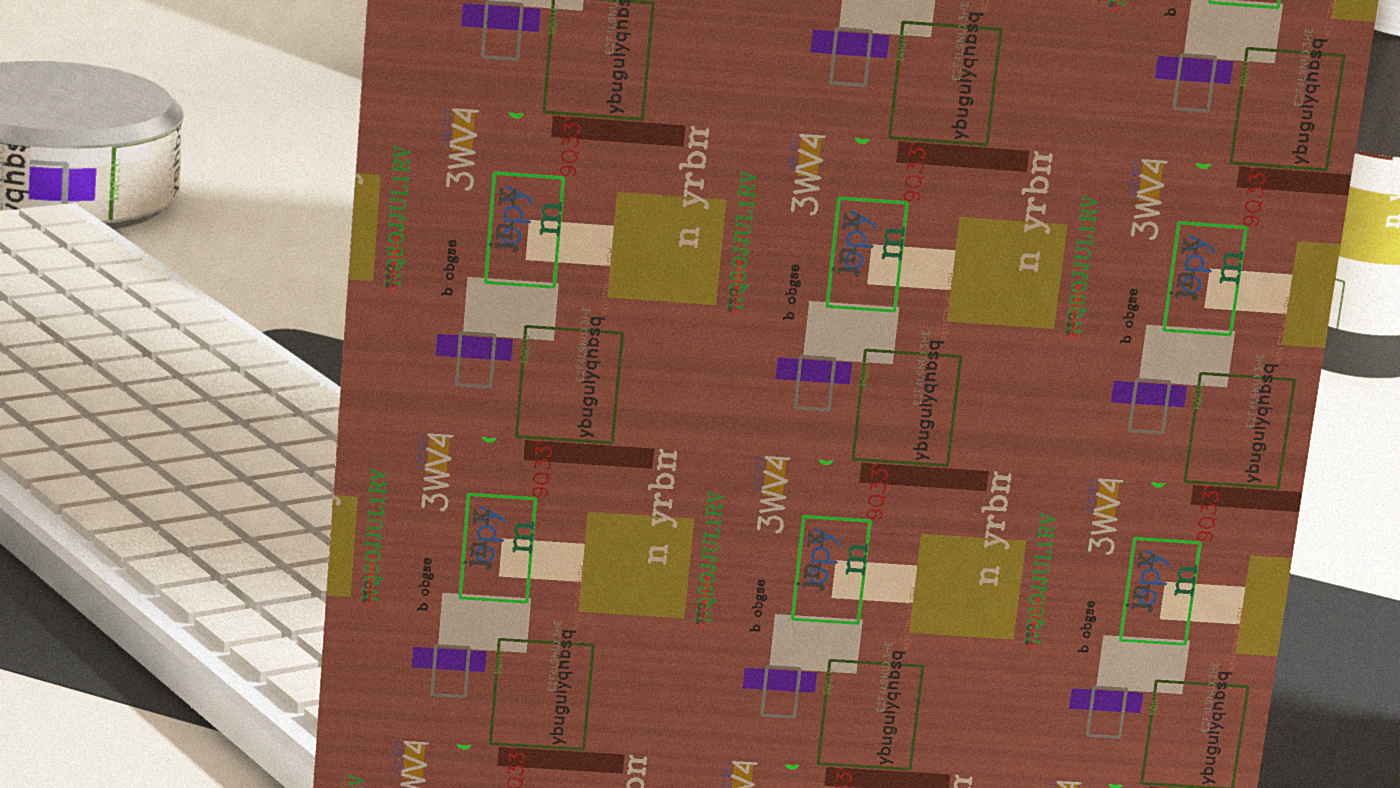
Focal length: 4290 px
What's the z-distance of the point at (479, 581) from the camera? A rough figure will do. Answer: 86 centimetres
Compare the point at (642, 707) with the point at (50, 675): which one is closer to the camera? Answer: the point at (642, 707)
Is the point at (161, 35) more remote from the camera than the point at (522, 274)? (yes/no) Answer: yes
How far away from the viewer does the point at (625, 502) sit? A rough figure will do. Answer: 86 centimetres
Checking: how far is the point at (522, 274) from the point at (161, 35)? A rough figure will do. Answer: 81 centimetres
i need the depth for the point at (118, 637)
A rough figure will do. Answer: 109 centimetres
